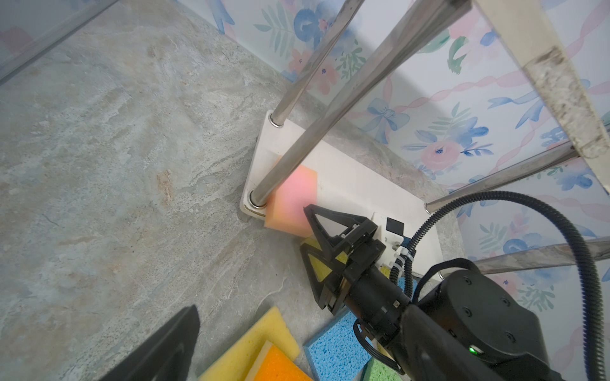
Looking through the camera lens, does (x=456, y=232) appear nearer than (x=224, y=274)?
No

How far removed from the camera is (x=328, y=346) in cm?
32.9

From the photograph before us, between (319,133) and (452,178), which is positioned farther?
(452,178)

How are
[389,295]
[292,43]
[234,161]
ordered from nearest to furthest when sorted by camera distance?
1. [389,295]
2. [234,161]
3. [292,43]

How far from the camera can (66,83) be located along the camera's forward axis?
293 mm

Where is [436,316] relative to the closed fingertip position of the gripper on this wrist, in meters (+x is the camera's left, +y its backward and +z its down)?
(-0.104, -0.067, 0.037)

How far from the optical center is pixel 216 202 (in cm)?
33.9

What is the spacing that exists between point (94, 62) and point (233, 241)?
0.332m

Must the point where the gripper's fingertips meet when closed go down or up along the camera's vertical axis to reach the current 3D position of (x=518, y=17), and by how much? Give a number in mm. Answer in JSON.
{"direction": "up", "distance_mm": 128}

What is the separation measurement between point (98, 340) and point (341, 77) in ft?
2.165

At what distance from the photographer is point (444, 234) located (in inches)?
27.64

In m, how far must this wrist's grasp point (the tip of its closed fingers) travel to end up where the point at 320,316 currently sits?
0.300

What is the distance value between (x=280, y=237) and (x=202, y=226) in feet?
0.415

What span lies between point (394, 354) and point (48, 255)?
36.5 centimetres

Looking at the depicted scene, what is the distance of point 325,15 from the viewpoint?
0.489m

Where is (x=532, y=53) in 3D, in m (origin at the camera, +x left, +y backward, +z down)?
(-0.120, -0.111, -0.069)

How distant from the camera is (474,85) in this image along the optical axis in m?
0.562

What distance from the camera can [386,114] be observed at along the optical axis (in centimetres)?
65.6

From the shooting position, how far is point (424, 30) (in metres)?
0.112

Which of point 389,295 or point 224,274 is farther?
point 224,274

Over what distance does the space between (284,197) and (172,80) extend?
0.299 meters

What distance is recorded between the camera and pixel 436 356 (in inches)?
2.88

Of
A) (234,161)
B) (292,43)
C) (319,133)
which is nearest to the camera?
(319,133)

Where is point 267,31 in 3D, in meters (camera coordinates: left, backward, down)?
(0.081, -0.527, -0.377)

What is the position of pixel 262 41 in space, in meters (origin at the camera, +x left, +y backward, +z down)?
(0.098, -0.544, -0.365)

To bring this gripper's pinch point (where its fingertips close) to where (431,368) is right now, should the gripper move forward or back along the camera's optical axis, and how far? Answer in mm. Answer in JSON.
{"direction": "back", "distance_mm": 18}

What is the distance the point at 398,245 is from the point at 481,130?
0.632 meters
